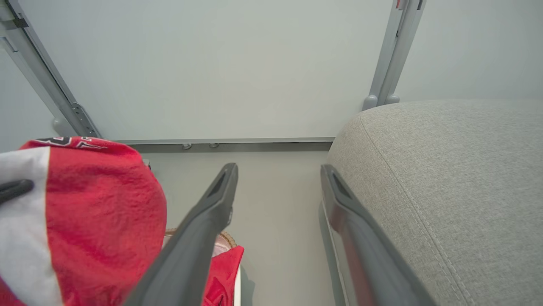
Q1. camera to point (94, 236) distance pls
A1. 7.3 inches

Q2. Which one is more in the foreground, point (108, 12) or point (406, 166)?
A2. Point (406, 166)

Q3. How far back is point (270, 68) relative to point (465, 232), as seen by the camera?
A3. 16.0 inches

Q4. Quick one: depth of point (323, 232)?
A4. 21.8 inches

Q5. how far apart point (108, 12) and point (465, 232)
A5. 31.7 inches

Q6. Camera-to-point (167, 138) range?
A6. 30.1 inches

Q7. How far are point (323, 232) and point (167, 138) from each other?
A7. 24.4 inches

